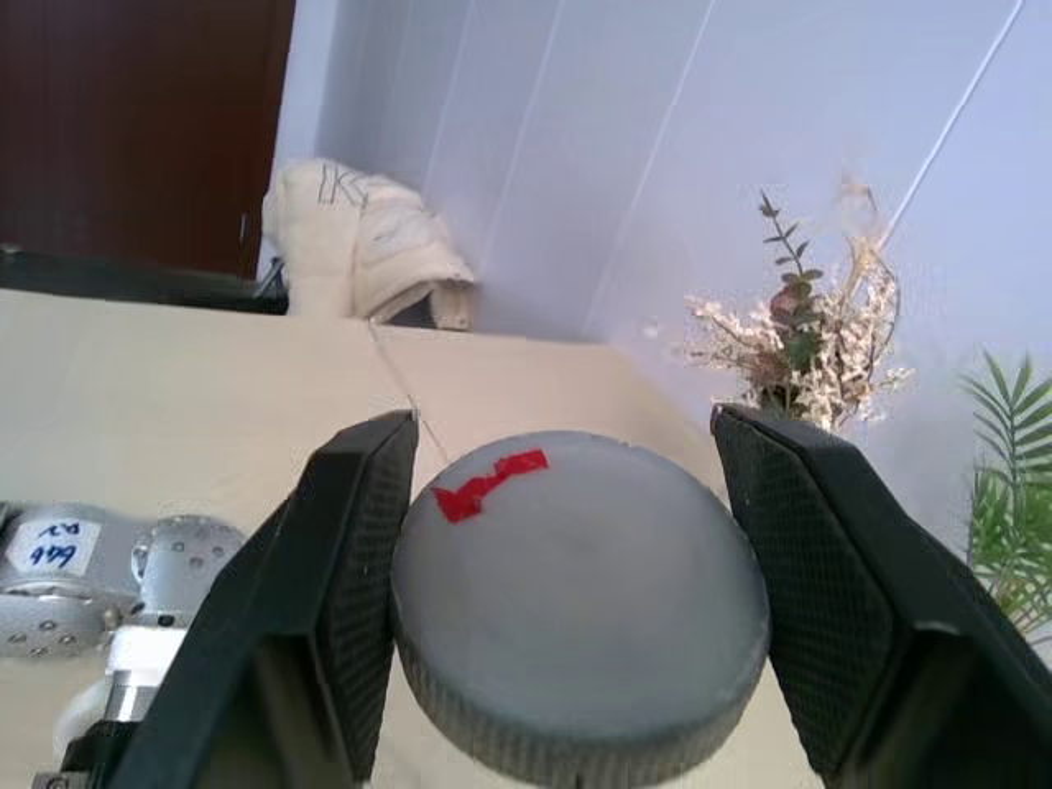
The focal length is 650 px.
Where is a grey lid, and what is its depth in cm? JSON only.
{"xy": [582, 615], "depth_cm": 7.4}
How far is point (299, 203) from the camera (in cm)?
118.7
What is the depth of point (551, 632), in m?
0.072
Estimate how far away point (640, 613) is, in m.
0.074
